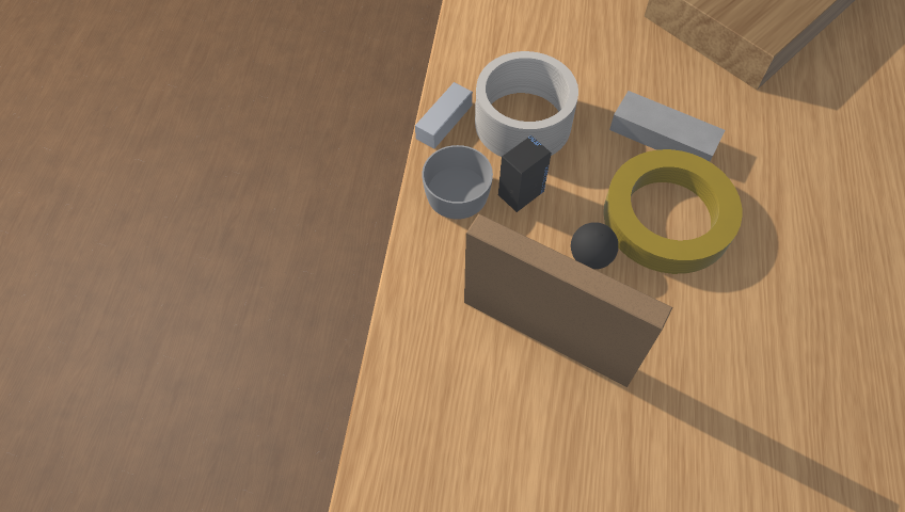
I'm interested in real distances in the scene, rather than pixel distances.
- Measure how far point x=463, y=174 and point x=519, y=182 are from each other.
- Roughly 7.3 centimeters.
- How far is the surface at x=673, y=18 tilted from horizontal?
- Roughly 90°.
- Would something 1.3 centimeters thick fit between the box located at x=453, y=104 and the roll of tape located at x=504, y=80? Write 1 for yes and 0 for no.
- 0
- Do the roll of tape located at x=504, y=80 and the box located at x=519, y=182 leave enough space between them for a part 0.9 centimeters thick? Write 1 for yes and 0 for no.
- 1
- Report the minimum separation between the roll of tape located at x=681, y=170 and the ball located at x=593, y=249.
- Roughly 0.6 centimeters.
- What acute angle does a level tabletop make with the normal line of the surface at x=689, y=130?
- Roughly 90°.
